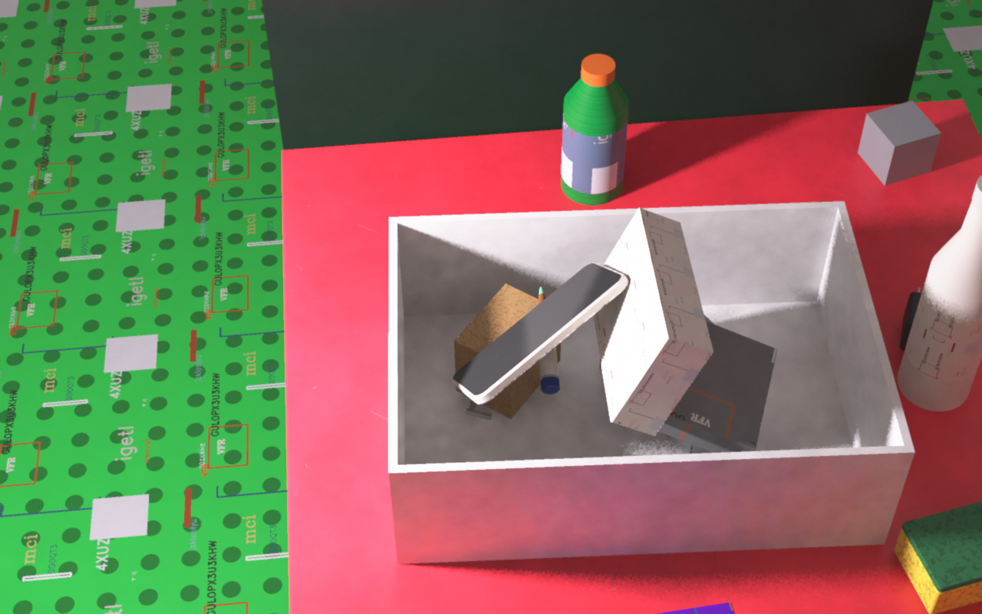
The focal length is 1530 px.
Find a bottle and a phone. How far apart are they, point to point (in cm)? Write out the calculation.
Bottle: at (594, 134), depth ≈ 138.6 cm
Phone: at (538, 331), depth ≈ 118.1 cm
Offset in the image plane ≈ 18.4 cm
Depth offset = 138.6 - 118.1 = 20.5 cm
Distance = sqrt(offset in the image plane^2 + depth offset^2) = sqrt(18.4^2 + 20.5^2) = 27.5 cm
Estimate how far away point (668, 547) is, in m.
1.188
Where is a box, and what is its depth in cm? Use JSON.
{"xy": [725, 395], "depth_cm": 116.3}
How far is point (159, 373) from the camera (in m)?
2.172
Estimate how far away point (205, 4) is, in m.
2.741
